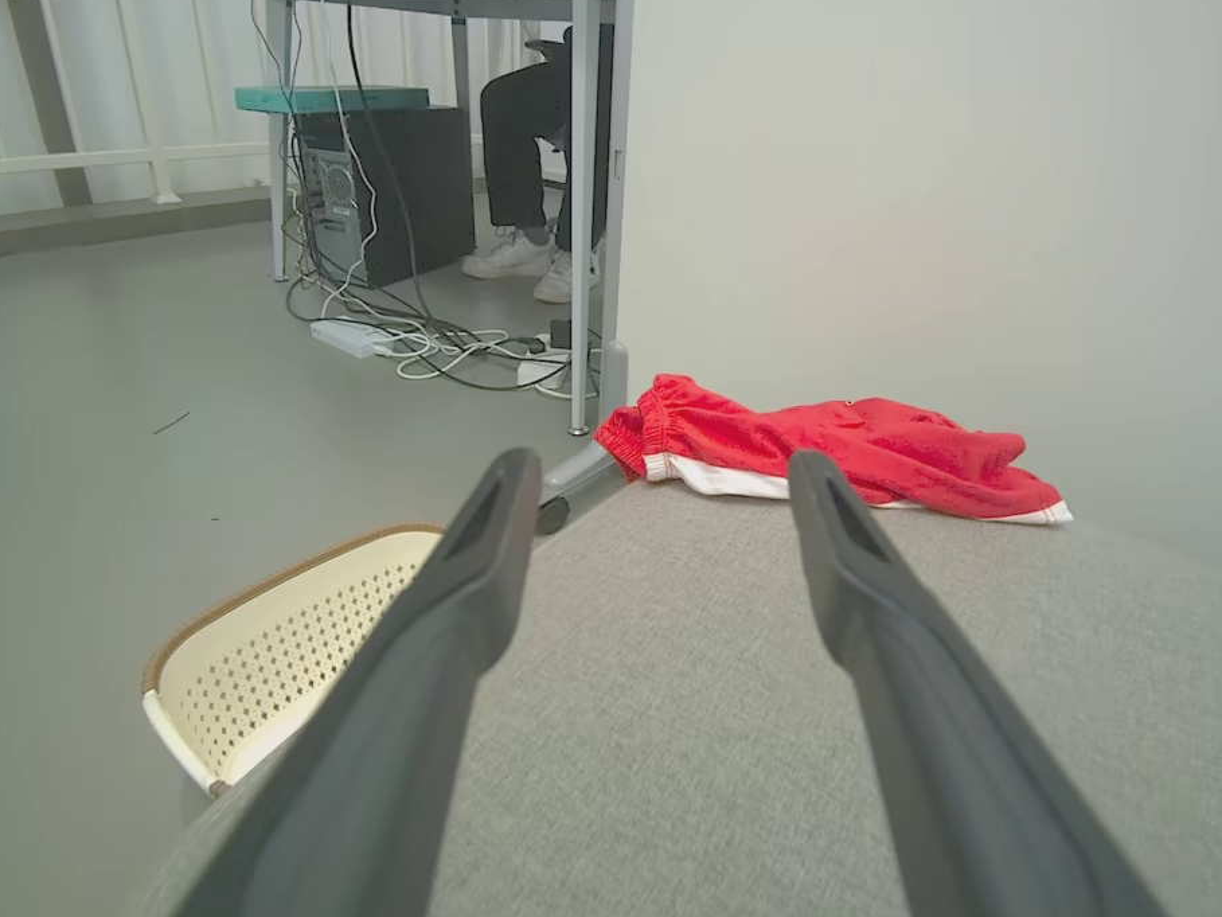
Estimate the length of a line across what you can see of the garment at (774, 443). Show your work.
True span ≈ 31.6 cm
Endpoints: (602, 424), (1030, 473)
Apparent span = √((1030 - 602)² + (473 - 424)²) = 431 px
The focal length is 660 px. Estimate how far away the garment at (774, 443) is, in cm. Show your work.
Depth = focal length · true span / apparent span = 660 · 31.6 / 431 = 48.4 cm
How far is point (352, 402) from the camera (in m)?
1.33
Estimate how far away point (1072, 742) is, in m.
0.27
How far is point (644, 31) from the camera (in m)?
0.79
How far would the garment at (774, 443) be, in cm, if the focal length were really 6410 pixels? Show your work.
Depth = focal length · true span / apparent span = 6410 · 31.6 / 431 = 470.0 cm
